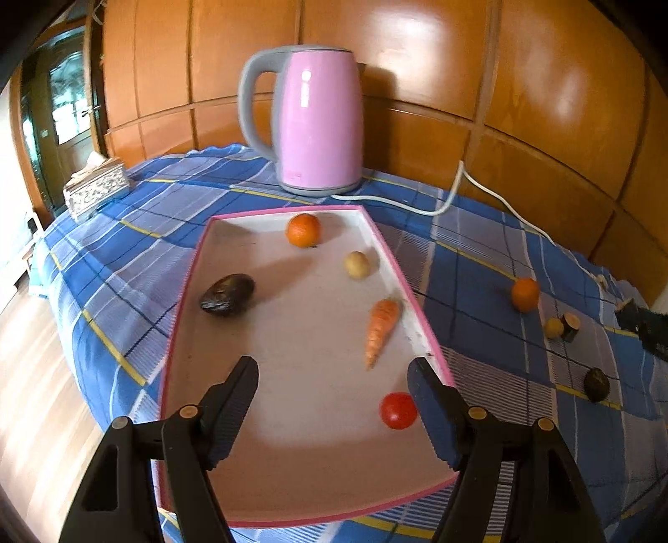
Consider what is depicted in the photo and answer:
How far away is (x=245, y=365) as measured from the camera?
0.097m

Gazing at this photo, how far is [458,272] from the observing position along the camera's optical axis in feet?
0.919

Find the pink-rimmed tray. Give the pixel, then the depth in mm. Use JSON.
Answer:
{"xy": [183, 288], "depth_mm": 192}

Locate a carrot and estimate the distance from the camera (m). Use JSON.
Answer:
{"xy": [380, 326], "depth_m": 0.194}

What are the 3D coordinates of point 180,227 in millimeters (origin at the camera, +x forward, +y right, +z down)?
(324, -223, -94)

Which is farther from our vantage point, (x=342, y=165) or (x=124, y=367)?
(x=342, y=165)

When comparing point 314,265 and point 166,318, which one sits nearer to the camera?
point 166,318

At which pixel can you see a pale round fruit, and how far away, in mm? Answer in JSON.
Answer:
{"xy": [356, 264], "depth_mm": 240}

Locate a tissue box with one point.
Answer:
(96, 188)

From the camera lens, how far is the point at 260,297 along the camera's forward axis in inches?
9.01

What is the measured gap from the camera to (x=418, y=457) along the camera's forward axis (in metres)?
0.137

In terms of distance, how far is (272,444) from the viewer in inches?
5.53

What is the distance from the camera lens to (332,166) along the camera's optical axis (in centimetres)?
35.2

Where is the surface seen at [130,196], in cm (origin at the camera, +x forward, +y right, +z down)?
(42.7, -46.5, -21.7)

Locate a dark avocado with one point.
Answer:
(595,384)

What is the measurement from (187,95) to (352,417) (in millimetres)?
883

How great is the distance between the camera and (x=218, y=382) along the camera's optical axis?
0.548ft

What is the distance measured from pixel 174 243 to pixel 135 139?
940mm

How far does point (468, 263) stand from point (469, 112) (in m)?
0.317

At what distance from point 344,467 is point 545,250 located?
0.456m

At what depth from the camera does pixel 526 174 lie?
36.1 centimetres

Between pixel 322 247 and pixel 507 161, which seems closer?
pixel 322 247

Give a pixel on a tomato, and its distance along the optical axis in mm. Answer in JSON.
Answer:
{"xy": [397, 410], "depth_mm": 141}
